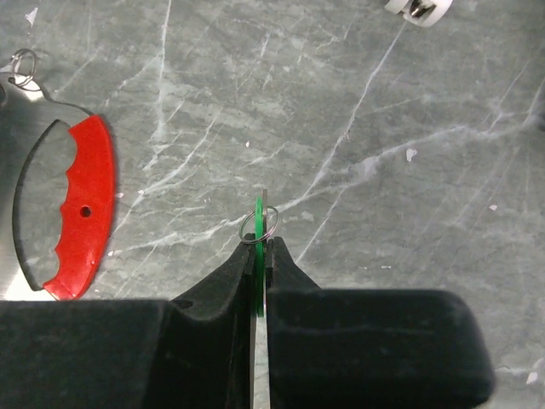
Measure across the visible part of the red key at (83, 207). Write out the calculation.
Physical size ≈ 3.1 cm
Endpoints: (62, 204), (114, 213)
Apparent size = sqrt((114 - 62)^2 + (213 - 204)^2) = 53 px
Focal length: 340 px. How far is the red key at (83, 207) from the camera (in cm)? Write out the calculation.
Distance from the camera = focal length * physical size / apparent size = 340 * 3.1 / 53 = 19.9 cm
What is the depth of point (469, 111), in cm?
24.3
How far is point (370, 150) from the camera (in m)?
0.23
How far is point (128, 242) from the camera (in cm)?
21.0
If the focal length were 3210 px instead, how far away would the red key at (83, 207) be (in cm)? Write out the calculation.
Distance from the camera = focal length * physical size / apparent size = 3210 * 3.1 / 53 = 187.8 cm
